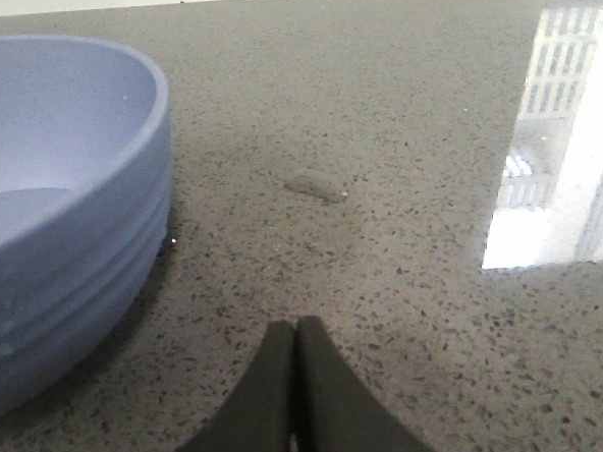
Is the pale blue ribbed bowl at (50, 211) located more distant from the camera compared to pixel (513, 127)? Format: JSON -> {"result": false}
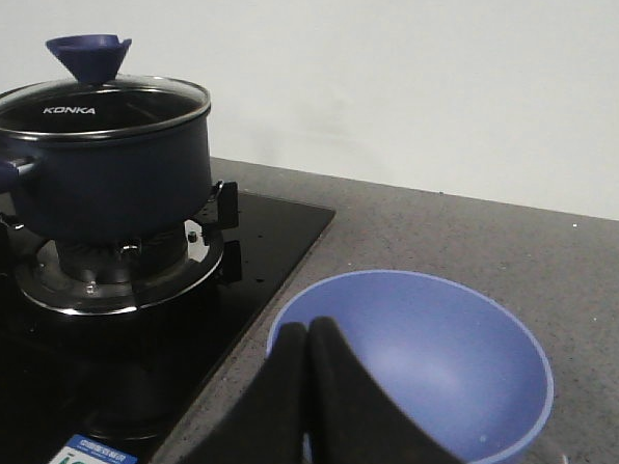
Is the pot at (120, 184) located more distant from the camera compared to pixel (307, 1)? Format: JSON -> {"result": false}
